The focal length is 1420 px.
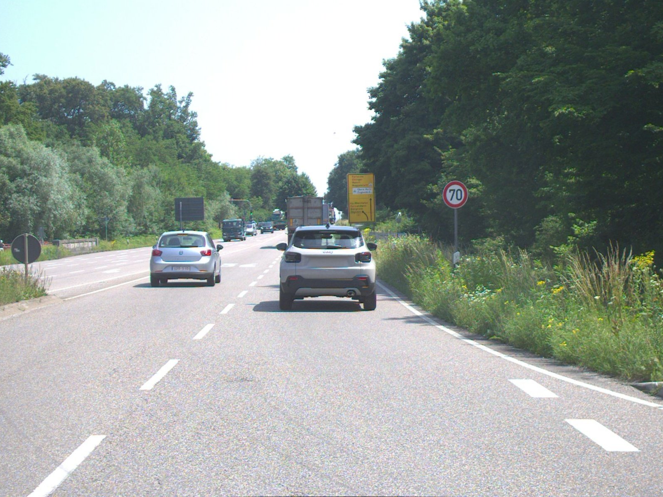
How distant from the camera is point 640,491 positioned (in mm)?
8390

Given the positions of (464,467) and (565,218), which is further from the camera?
(565,218)

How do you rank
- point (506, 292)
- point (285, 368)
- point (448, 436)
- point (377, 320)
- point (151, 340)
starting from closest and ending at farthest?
point (448, 436)
point (285, 368)
point (151, 340)
point (506, 292)
point (377, 320)

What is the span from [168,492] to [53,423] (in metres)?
2.96

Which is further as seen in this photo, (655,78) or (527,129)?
(527,129)

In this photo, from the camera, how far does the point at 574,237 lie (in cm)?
5437

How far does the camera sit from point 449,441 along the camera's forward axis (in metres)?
10.4

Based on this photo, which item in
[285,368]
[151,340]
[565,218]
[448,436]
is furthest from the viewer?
[565,218]

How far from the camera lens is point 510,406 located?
40.8ft

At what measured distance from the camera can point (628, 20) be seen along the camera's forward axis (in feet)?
104

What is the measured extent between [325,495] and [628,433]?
11.2 ft

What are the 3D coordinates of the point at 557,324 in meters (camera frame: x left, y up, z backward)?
(-2.68, -0.90, -16.85)

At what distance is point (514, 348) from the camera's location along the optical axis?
1835 centimetres

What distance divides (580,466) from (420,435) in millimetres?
1543

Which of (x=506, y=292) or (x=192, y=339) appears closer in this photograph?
(x=192, y=339)

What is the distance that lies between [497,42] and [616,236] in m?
12.2

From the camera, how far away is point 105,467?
9.10 meters

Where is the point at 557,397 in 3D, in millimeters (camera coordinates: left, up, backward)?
(-2094, -1367, -13128)

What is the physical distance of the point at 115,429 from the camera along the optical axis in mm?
10816

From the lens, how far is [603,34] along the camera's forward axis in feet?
104

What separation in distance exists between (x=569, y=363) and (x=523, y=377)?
1193 millimetres

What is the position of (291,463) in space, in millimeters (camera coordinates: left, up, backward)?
(262, -1402, -9331)

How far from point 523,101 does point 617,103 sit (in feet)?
19.3
